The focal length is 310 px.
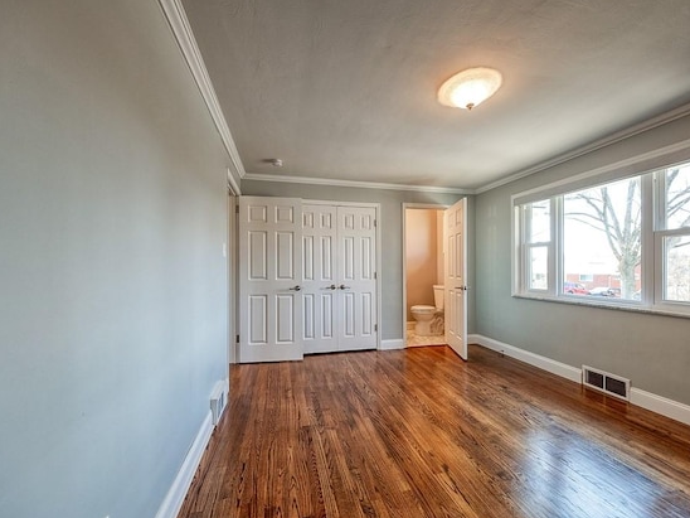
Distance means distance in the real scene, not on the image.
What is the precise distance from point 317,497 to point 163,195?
1638 millimetres

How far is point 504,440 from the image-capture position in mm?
2080

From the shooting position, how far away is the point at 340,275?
4.25 metres

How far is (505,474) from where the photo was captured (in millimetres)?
1745

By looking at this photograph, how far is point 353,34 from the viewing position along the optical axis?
61.2 inches

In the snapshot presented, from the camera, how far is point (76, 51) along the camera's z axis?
2.59 feet

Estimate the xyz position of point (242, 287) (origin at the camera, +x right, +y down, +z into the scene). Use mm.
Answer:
(-1223, 342, 3750)

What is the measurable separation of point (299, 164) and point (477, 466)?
10.4 feet

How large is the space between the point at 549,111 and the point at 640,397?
2.42 meters

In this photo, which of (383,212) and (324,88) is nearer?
(324,88)

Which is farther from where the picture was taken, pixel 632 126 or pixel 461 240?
pixel 461 240

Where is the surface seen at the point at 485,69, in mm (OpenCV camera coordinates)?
(819, -1101, 1786)

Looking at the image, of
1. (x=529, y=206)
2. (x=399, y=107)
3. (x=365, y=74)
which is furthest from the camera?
(x=529, y=206)

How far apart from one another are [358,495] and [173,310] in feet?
4.31

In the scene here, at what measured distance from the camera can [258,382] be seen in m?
3.16

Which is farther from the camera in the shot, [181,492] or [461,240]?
[461,240]

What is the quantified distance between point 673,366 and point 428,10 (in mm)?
3008

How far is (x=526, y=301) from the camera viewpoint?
12.3ft

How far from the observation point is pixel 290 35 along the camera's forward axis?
5.16ft

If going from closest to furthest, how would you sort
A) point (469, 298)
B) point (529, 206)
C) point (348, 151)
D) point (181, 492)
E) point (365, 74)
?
point (181, 492), point (365, 74), point (348, 151), point (529, 206), point (469, 298)

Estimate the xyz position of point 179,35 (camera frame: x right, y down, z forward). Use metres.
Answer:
(-0.79, -1.06, 1.49)

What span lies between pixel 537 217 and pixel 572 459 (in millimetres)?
2698

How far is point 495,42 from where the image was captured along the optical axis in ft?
5.20
